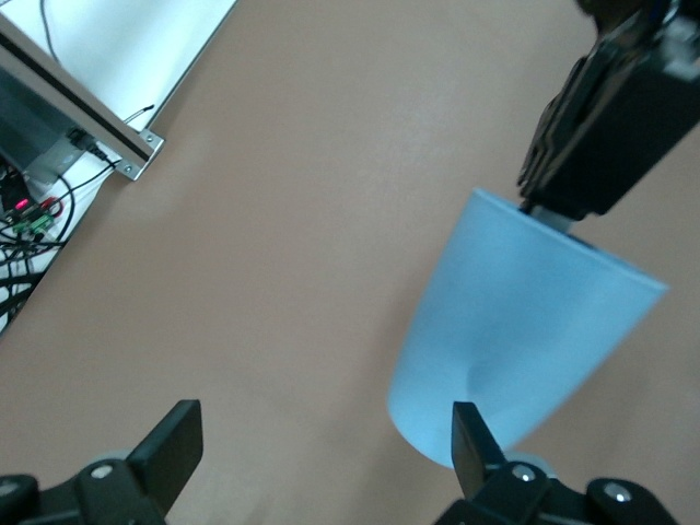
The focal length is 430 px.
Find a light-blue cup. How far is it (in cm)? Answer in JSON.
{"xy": [526, 306], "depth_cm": 17.3}
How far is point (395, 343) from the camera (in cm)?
61.7
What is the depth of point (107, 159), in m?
0.651
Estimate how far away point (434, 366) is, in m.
0.205
